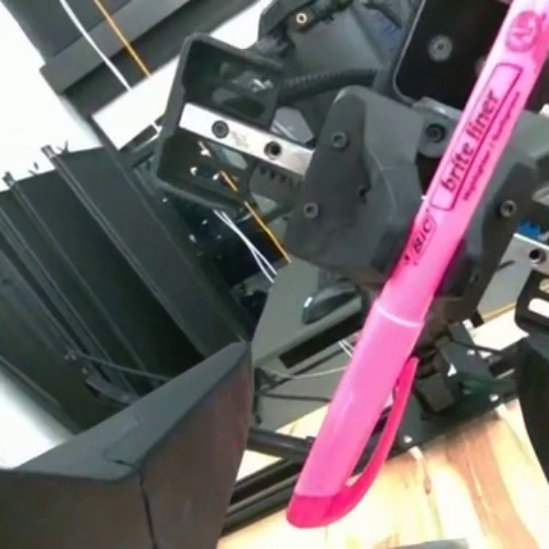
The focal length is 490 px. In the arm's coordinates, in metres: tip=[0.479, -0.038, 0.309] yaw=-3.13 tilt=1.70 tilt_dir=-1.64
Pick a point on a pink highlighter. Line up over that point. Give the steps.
Pink highlighter: at (435, 243)
Spot straight below the gripper: (391, 371)
Error right in the image: about 0.021 m
Error up in the image: about -0.009 m, after correcting for the viewing angle (in raw pixels, the point is above the landing spot)
Image right, in the arm's axes = (cos(yaw), sin(yaw)) = (cos(-3.13), sin(-3.13)) = (-1.000, -0.012)
Image up, in the arm's axes = (-sin(yaw), cos(yaw)) = (0.012, -1.000)
Move = error right * image right + error up * image up = 0.021 * (-1.000, -0.012) + (-0.009) * (0.012, -1.000) = (-0.021, 0.009) m
Target = tip + move = (0.479, -0.038) + (-0.021, 0.009) = (0.458, -0.029) m
Distance to move = sqrt((-0.021)^2 + 0.009^2) = 0.023 m
Lined up to begin with (within 0.02 m)? 0.023 >= 0.02, so no
